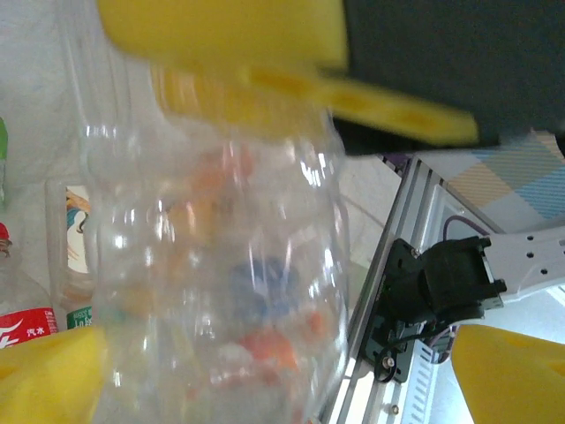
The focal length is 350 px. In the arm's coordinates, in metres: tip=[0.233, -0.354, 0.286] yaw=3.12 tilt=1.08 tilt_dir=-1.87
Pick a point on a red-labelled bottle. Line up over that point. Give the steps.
Red-labelled bottle: pixel (26, 311)
Spot straight below the gripper: (136, 401)
Gap right in the image: about -0.092 m
Gap up in the image: about 0.049 m
Image right, in the arm's axes = (cos(yaw), sin(yaw)) = (cos(3.12), sin(3.12)) = (-1.000, 0.022)
Image up, in the arm's axes = (-sin(yaw), cos(yaw)) = (-0.022, -1.000)
Move = gap right * image right + gap up * image up = -0.092 * (-1.000, 0.022) + 0.049 * (-0.022, -1.000) = (0.091, -0.051) m
Target = tip + move = (0.233, -0.354) + (0.091, -0.051) = (0.324, -0.405) m
Distance to move = sqrt(0.091^2 + (-0.051)^2) = 0.104 m
Already lined up (within 0.02 m)? 0.104 >= 0.02, so no
